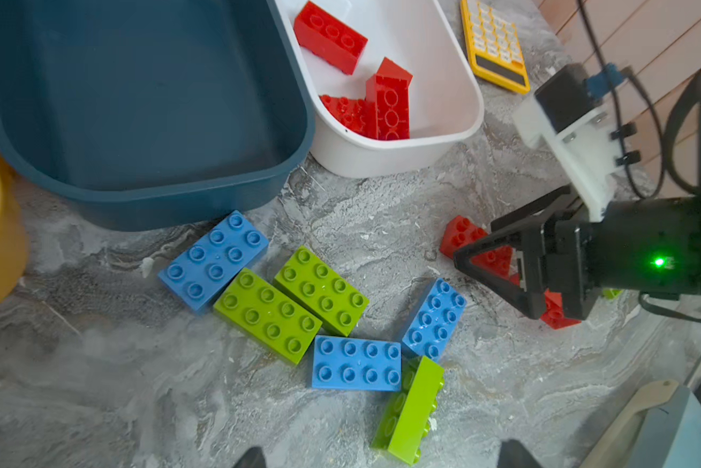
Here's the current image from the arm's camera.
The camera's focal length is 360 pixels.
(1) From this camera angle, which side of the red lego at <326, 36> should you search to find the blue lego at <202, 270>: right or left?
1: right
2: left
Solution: 2
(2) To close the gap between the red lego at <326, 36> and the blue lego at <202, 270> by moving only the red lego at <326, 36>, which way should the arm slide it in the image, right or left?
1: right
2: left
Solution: 2
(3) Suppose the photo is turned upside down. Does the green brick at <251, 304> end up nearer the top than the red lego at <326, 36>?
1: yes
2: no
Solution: 1
